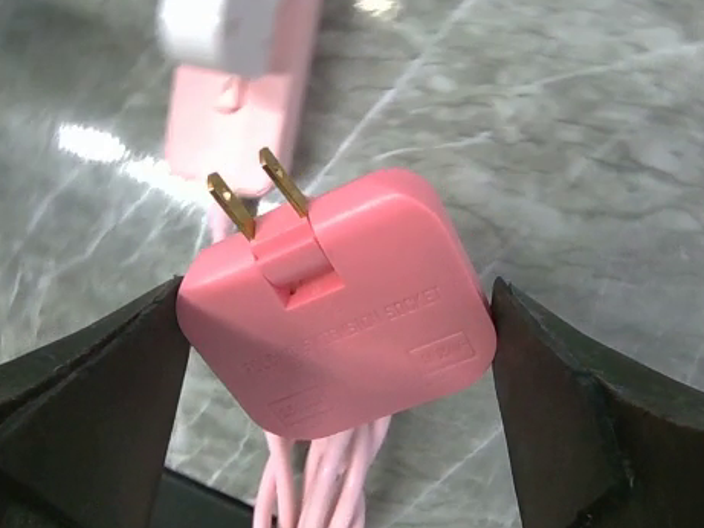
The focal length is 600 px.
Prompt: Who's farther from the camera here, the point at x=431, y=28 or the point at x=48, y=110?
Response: the point at x=48, y=110

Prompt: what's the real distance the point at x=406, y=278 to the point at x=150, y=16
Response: Straight line: 18.0 cm.

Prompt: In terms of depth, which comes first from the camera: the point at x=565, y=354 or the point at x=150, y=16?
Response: The nearer one is the point at x=565, y=354.

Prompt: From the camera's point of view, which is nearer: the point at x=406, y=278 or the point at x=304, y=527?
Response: That would be the point at x=406, y=278.

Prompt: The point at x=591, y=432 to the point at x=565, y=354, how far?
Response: They're about 1.8 cm apart.

